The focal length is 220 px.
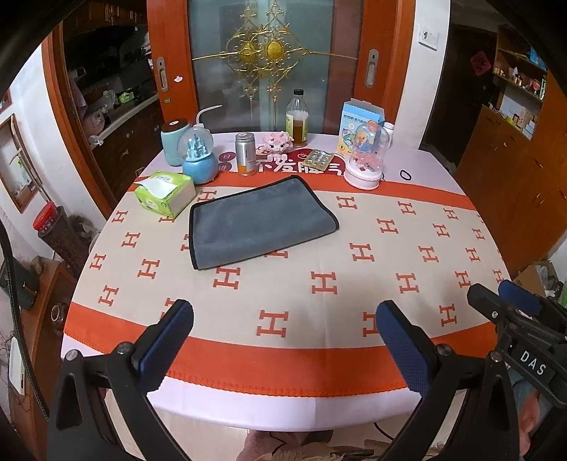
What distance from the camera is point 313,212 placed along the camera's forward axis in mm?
456

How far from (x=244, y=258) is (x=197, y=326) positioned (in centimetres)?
14.9

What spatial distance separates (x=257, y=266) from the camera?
39.5 cm

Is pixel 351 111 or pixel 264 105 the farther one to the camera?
pixel 264 105

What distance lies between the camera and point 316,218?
17.53 inches

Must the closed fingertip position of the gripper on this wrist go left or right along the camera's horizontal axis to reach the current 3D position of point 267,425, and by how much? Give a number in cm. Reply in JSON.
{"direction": "left", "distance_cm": 2.1}

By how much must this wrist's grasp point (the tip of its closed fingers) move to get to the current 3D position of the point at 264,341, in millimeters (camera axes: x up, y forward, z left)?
(-121, 180, 27)

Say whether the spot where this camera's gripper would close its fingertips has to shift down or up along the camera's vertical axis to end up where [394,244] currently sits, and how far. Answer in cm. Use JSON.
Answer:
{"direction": "up", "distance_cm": 2.6}

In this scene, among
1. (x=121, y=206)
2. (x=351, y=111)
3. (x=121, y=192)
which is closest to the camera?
(x=121, y=206)

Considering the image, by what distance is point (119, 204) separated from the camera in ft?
1.669

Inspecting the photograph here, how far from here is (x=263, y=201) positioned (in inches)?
19.25

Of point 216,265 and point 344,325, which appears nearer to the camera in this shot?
point 344,325

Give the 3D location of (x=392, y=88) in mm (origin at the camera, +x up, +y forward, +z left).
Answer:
(565, 591, -410)

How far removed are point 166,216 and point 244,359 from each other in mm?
374

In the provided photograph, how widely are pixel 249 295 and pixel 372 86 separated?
0.814 m

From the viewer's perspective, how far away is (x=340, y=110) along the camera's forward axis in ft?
2.426

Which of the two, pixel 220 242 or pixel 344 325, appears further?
pixel 220 242

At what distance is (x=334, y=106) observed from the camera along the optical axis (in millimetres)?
731

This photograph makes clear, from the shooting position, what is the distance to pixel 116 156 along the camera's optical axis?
3.689 feet

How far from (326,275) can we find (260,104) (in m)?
0.711

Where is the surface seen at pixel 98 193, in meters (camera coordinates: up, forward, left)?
(0.292, 0.974, 1.143)

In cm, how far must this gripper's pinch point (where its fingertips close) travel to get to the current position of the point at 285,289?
24.3

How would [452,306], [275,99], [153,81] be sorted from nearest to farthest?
[452,306] → [275,99] → [153,81]

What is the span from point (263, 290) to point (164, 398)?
256 mm

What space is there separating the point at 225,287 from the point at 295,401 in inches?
8.73

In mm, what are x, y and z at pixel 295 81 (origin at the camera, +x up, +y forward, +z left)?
(585, 650, -46)

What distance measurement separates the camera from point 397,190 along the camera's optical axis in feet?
1.829
